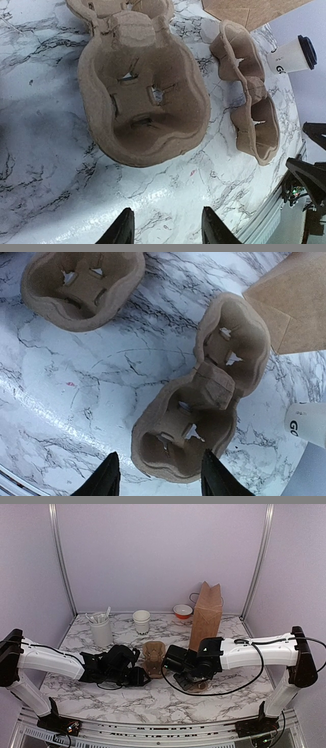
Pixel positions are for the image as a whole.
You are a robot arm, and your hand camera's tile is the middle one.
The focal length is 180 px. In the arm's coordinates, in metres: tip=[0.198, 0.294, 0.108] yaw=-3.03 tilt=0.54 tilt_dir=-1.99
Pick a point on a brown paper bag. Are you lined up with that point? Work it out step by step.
Brown paper bag: at (300, 297)
Where the gripper would land: (142, 432)
Offset right in the picture ≈ 0.185 m
Offset up in the picture ≈ 0.142 m
Picture right, in the arm's axes = (cos(yaw), sin(yaw)) = (cos(-3.03), sin(-3.03)) = (-0.994, -0.111)
Picture up, in the arm's axes = (-sin(yaw), cos(yaw)) = (0.111, -0.994)
Move = offset right × picture right + offset up × picture up = 0.185 × (-0.994, -0.111) + 0.142 × (0.111, -0.994) = (-0.168, -0.162) m
Goal = tip + move = (0.198, 0.294) + (-0.168, -0.162) = (0.030, 0.132) m
Distance to move = √((-0.168)² + (-0.162)²) = 0.233 m
Lined up (within 0.02 m)? 0.233 ≥ 0.02, so no
